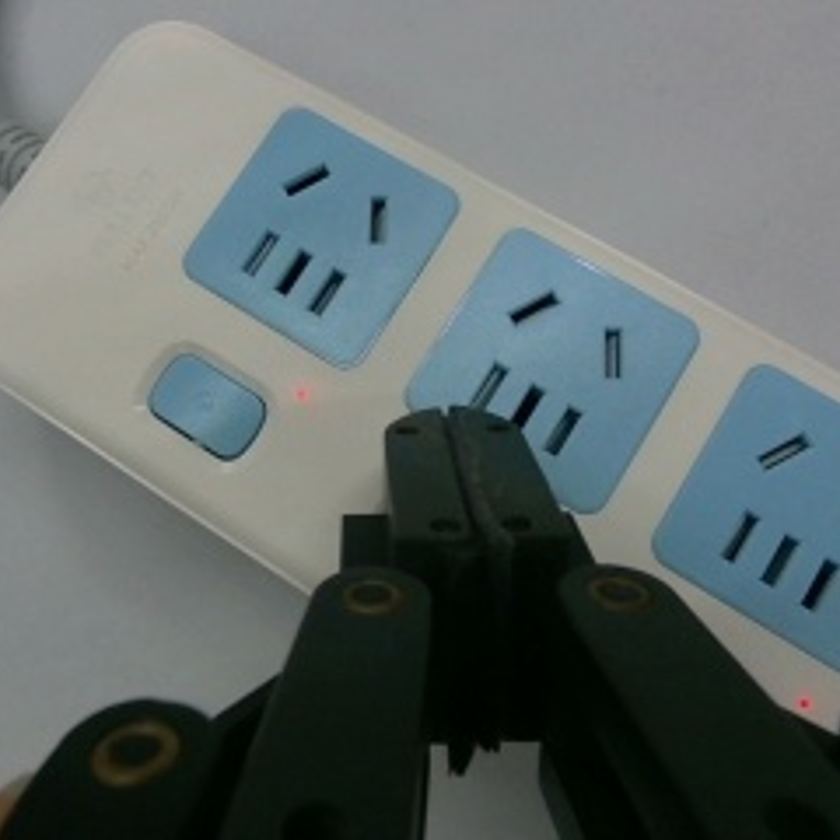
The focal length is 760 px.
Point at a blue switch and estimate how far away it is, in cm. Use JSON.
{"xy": [208, 400], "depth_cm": 11.8}
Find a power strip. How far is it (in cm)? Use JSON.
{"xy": [134, 246], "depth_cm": 12.4}
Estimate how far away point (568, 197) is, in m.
0.153
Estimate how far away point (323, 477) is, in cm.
11.5
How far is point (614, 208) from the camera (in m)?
0.152
